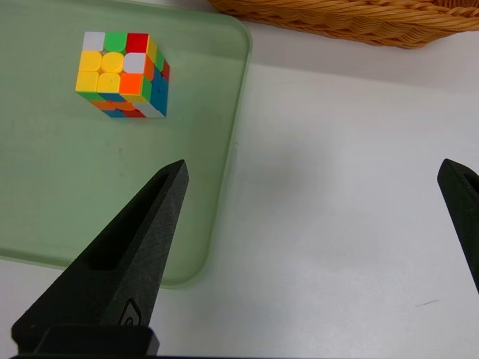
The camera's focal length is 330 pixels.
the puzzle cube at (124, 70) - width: 0.076 meters
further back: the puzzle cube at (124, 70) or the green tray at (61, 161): the green tray
